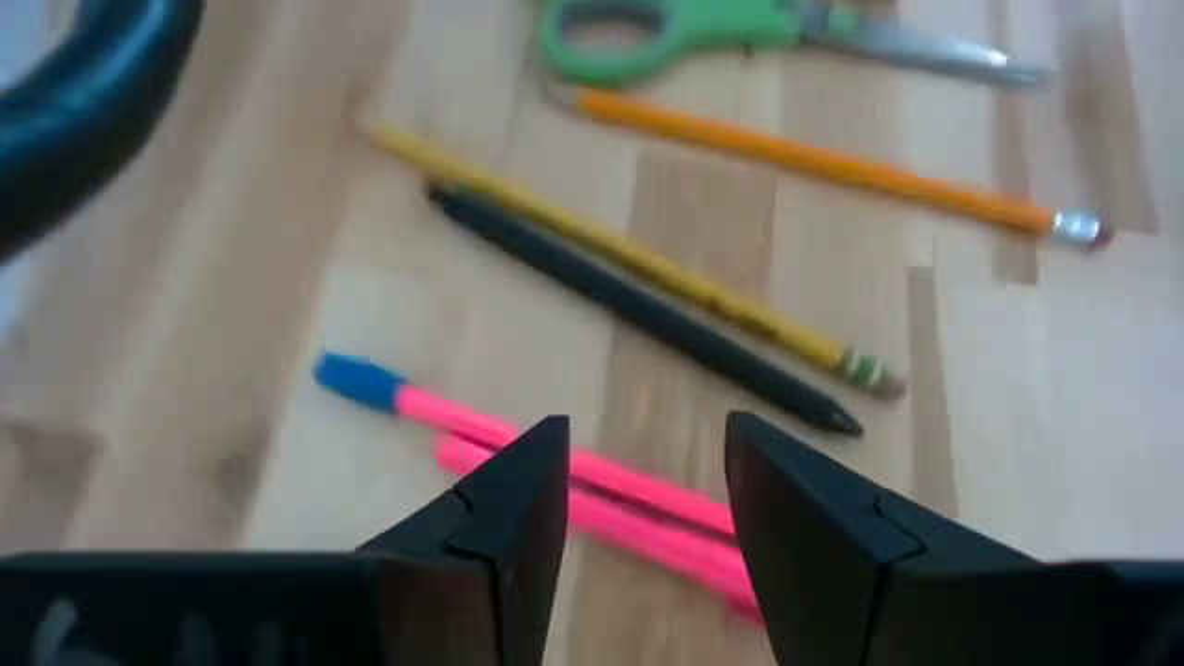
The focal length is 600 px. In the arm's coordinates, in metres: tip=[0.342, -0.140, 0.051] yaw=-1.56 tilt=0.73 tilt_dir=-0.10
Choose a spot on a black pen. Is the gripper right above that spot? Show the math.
Black pen: at (637, 309)
Going straight down, the gripper lands at: (615, 485)
Error right in the image ≈ 0.007 m
Error up in the image ≈ 0.050 m
Image right, in the arm's axes = (cos(yaw), sin(yaw)) = (cos(-1.56), sin(-1.56)) = (0.011, -1.000)
Image up, in the arm's axes = (-sin(yaw), cos(yaw)) = (1.000, 0.011)
Move = error right · image right + error up · image up = 0.007 · (0.011, -1.000) + 0.050 · (1.000, 0.011) = (0.050, -0.006) m
New position = tip + move = (0.342, -0.140) + (0.050, -0.006) = (0.392, -0.146) m
Length of the move = √(0.050² + (-0.006)²) = 0.050 m
Lined up (within 0.02 m)? 0.050 ≥ 0.02, so no
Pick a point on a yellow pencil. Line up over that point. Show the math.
Yellow pencil: at (629, 250)
Going straight down, the gripper lands at: (615, 485)
Error right in the image ≈ 0.005 m
Error up in the image ≈ 0.069 m
Image right, in the arm's axes = (cos(yaw), sin(yaw)) = (cos(-1.56), sin(-1.56)) = (0.011, -1.000)
Image up, in the arm's axes = (-sin(yaw), cos(yaw)) = (1.000, 0.011)
Move = error right · image right + error up · image up = 0.005 · (0.011, -1.000) + 0.069 · (1.000, 0.011) = (0.069, -0.004) m
New position = tip + move = (0.342, -0.140) + (0.069, -0.004) = (0.411, -0.144) m
Length of the move = √(0.069² + (-0.004)²) = 0.069 m
Lined up before the move (within 0.02 m)? 0.069 ≥ 0.02, so no
